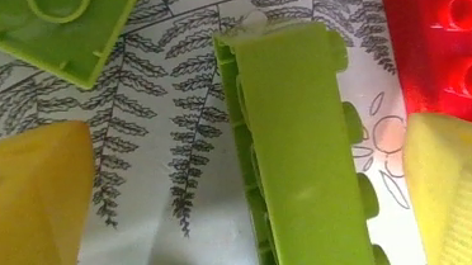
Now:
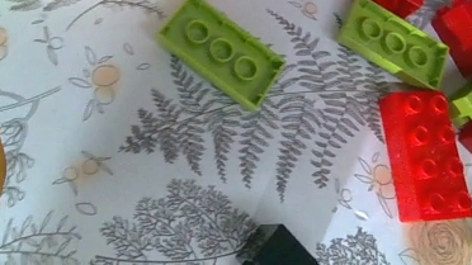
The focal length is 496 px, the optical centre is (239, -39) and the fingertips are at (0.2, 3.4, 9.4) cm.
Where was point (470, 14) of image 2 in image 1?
out of view
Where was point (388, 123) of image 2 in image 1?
[404, 40]
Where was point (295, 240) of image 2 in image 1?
out of view
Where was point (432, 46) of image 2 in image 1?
out of view
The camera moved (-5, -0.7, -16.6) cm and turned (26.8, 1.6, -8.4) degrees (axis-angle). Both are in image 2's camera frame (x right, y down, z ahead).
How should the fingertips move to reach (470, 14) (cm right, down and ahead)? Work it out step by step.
In image 1: out of view, so can't triangulate
Estimated depth ≈ 29.1 cm
Right of the camera = (x - centre x) × depth / focal length = (470 - 239) × 29.1 / 496 = 13.6 cm
Down from the camera = (y - centre y) × depth / focal length = (14 - (-39)) × 29.1 / 496 = 3.1 cm
Offset = (right, down, depth) - fingertips = (13.6, 3.1, 29.1) - (0.2, 3.4, 9.4) = (13.4, -0.3, 19.7) cm
If I closed now, would that point be between the fingertips? no
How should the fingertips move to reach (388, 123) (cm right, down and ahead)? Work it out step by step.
In image 1: (404, 40)
Lens distortion: small
With the camera's turn undone = (404, 40) rotated by (-26.8, -1.6, 8.4) degrees = (389, 347)
Shift in y = 347 - 123 = 224 px
Pixels from centre = 347 - (-39) = 386 px
Depth = (focal length × move down - pixels from centre × move ahead) / shift = (496 × (-0.7) - 386 × (-16.6)) / 224 = (-347.2 - (-6407.6)) / 224 = 6060.4 / 224 = 27.1 cm
Right of the camera = (x - centre x) × depth / focal length = (388 - 239) × 27.1 / 496 = 8.1 cm
Down from the camera = (y - centre y) × depth / focal length = (123 - (-39)) × 27.1 / 496 = 8.9 cm
Offset = (right, down, depth) - fingertips = (8.1, 8.9, 27.1) - (0.2, 3.4, 9.4) = (7.9, 5.5, 17.7) cm
If I closed now, would that point be between the fingertips? no
